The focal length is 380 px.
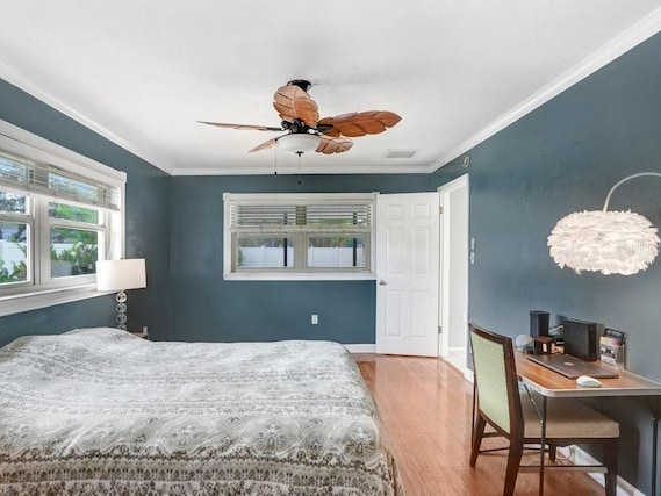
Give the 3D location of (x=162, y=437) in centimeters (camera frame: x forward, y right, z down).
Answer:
(139, -63, 71)

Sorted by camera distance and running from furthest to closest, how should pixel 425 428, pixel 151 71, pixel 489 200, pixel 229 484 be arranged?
pixel 489 200 > pixel 425 428 > pixel 151 71 > pixel 229 484

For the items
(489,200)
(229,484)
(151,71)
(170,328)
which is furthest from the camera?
(170,328)

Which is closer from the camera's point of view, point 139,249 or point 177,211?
point 139,249

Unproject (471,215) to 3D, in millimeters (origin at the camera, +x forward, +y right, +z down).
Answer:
(4011, 1454, -338)

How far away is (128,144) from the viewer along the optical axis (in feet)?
12.3

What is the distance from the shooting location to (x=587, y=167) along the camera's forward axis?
7.82ft

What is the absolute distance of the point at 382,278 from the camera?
4.94 metres

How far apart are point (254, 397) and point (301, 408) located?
0.24 metres

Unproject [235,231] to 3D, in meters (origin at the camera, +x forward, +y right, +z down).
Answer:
(5.07, -1.29, -0.22)

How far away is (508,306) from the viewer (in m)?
3.26

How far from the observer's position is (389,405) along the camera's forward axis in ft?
10.9

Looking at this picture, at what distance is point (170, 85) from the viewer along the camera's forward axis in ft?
8.30

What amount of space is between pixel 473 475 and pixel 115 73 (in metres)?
3.33

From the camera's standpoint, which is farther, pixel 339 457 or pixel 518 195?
pixel 518 195

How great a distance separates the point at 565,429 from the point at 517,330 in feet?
3.93

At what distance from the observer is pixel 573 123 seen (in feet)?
8.21

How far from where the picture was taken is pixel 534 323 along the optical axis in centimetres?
258

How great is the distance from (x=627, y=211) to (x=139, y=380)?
8.50ft

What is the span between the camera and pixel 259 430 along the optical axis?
1.44 metres

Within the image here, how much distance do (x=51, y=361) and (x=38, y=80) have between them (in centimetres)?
180

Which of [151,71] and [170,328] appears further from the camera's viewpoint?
[170,328]

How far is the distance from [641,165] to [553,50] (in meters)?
0.78
